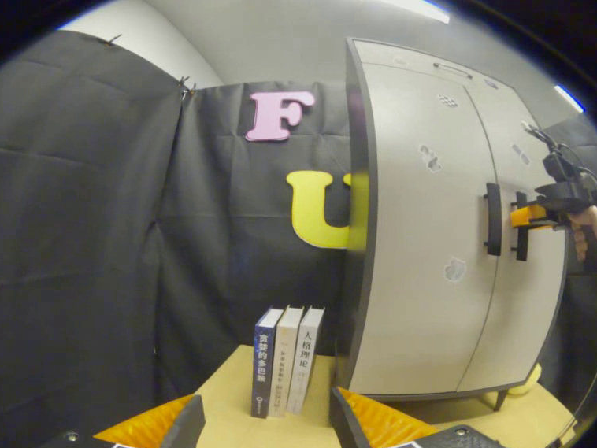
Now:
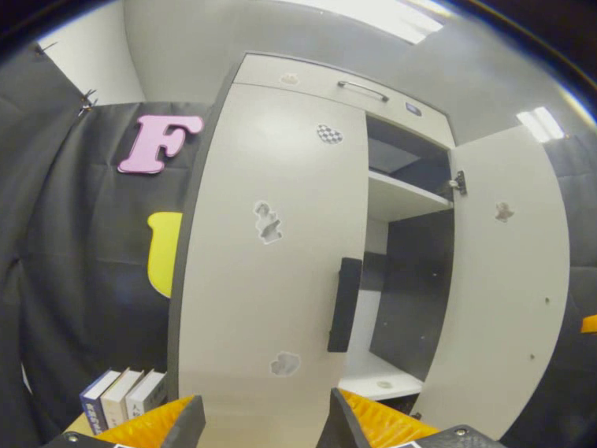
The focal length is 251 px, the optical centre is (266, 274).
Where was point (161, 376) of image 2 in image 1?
[321, 310]
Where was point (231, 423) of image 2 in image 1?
[408, 332]
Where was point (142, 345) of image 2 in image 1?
[288, 289]
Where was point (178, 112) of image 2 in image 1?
[286, 89]
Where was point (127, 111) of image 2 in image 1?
[235, 91]
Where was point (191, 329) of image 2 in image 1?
[387, 238]
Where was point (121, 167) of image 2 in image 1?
[249, 136]
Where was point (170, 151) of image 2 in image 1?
[292, 121]
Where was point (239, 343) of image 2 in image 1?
[423, 250]
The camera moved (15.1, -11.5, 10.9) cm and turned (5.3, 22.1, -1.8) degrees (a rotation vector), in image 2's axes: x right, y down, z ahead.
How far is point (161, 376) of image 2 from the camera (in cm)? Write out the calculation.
Match in image 1: (321, 310)
Lens distortion: too large to triangulate
Depth by eye: about 54.1 cm
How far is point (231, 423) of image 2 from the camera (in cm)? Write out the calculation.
Match in image 1: (408, 332)
Lens distortion: too large to triangulate
Depth by eye: about 35.4 cm
